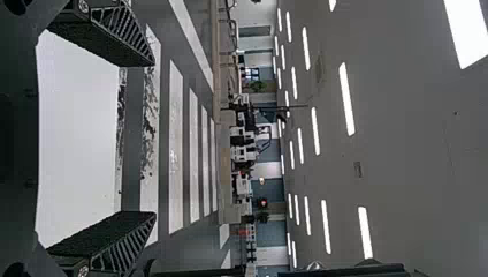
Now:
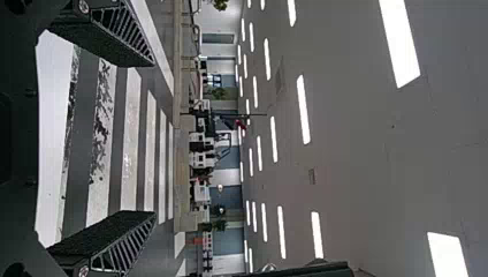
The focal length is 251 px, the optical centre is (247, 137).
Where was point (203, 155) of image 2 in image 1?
[243, 148]
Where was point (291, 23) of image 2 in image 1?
[331, 8]
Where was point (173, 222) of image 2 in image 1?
[217, 214]
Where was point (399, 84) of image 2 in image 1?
[463, 66]
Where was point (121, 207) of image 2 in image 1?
[169, 200]
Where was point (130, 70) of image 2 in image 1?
[172, 70]
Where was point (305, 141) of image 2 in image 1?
[350, 132]
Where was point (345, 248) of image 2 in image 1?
[398, 247]
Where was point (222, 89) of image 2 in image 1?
[261, 82]
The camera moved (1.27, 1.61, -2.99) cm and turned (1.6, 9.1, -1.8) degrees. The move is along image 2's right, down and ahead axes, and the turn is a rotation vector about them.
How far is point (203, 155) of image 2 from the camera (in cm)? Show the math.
Same point in image 1: (243, 148)
Lens distortion: small
Corrected for the turn = (243, 148) rotated by (-1.6, -9.1, 1.8) degrees = (202, 155)
Parallax in x = 202 − 203 = -1 px, too small to triangulate
Estimated depth ≈ 929.1 cm
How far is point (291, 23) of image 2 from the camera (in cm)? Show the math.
Same point in image 1: (331, 8)
Lens distortion: small
Corrected for the turn = (331, 8) rotated by (-1.6, -9.1, 1.8) degrees = (291, 24)
Parallax in y = 24 − 23 = 1 px, too small to triangulate
Estimated depth ≈ 520.4 cm
